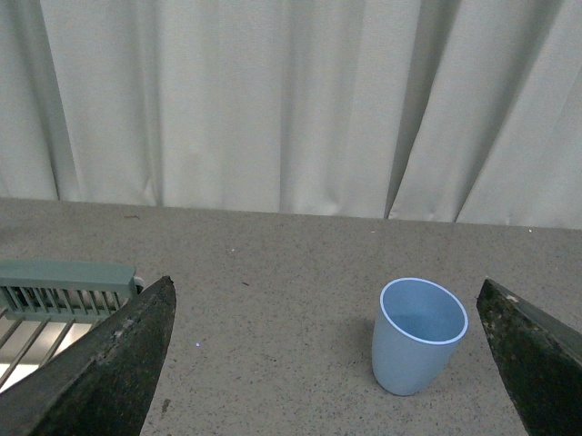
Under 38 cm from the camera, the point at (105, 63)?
No

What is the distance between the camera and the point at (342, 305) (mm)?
Around 470 mm

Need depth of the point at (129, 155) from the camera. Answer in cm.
Around 59 cm

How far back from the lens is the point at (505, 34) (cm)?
Around 49 cm

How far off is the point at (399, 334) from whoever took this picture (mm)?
Around 314 mm

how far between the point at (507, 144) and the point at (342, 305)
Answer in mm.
Around 367 mm

